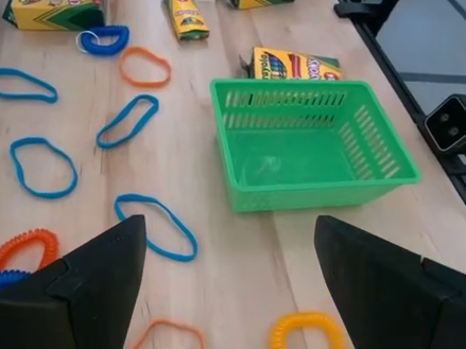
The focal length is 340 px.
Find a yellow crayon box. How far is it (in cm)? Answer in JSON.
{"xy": [54, 4], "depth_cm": 38.1}
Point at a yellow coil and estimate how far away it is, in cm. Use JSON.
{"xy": [301, 319], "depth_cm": 24.4}
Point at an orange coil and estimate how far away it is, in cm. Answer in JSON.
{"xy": [42, 236], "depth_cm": 25.4}
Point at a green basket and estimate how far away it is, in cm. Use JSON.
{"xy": [313, 151], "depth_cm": 33.7}
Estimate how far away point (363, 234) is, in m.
0.088
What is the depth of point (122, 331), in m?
0.086
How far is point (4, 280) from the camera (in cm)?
22.1
